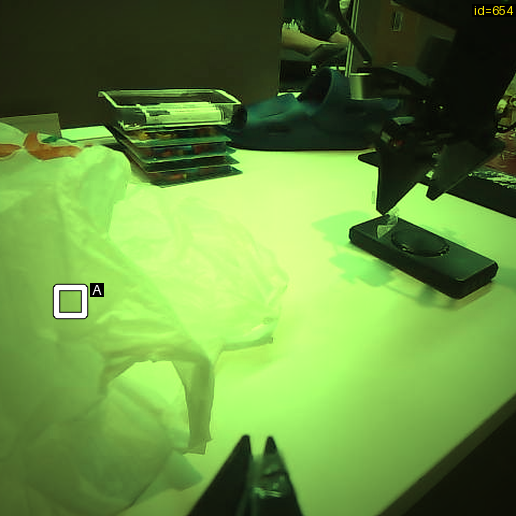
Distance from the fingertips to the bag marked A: 13.9 cm.
